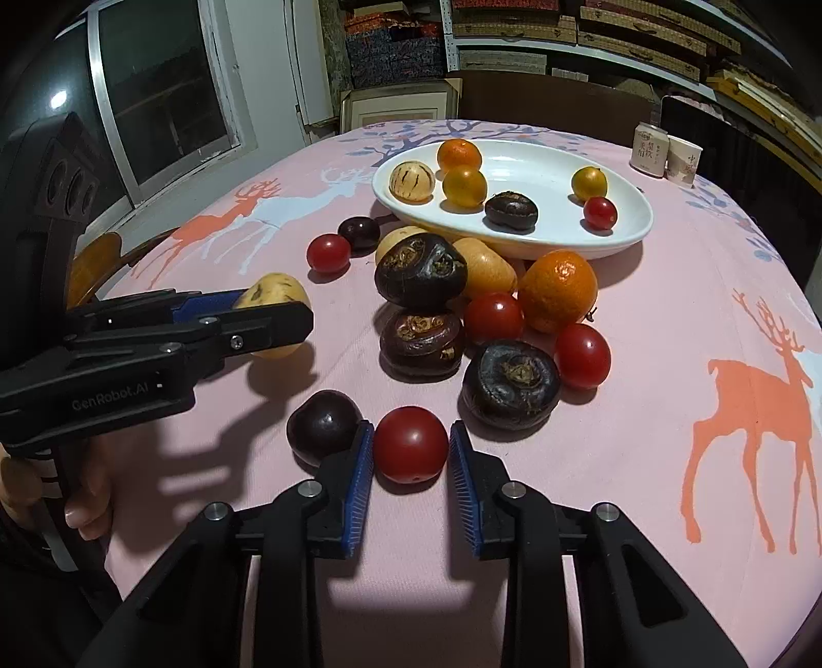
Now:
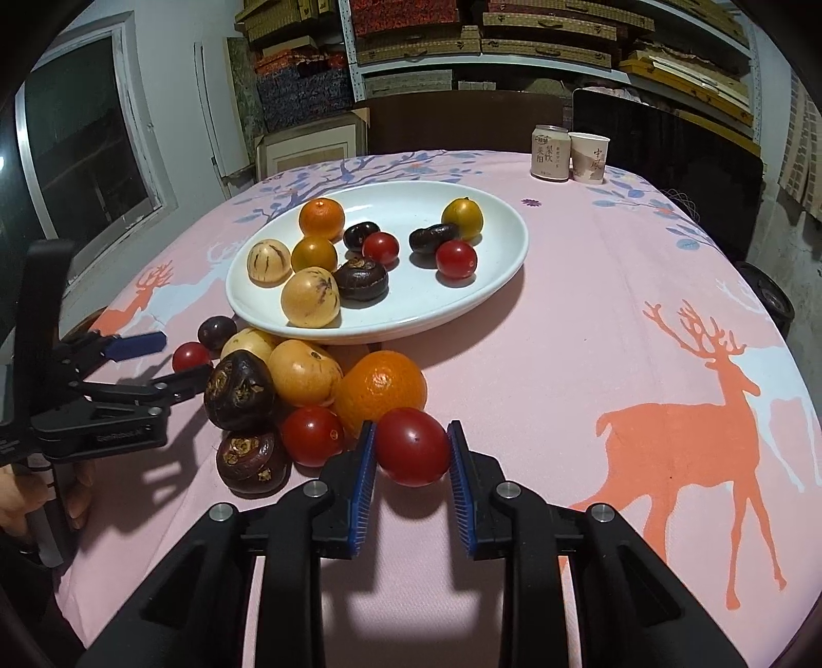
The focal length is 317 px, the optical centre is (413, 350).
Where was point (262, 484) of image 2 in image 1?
[440, 364]
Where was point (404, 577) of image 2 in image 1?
[580, 465]
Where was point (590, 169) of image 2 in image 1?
[682, 172]
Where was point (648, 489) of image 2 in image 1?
[744, 425]
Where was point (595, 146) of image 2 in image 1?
[690, 152]
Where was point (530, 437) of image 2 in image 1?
[665, 361]
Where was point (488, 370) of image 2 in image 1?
[627, 305]
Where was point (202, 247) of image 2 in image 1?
[312, 171]
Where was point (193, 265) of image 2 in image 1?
[305, 183]
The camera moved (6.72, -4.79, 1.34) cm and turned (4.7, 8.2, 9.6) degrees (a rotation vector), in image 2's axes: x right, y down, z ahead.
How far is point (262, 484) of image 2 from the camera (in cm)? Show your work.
Match in image 1: (440, 364)
Lens distortion: too large to triangulate
Depth by eye ≈ 13.2 cm
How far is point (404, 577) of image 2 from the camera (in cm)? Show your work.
Match in image 1: (580, 465)
Lens distortion: too large to triangulate
Depth by eye ≈ 10.9 cm
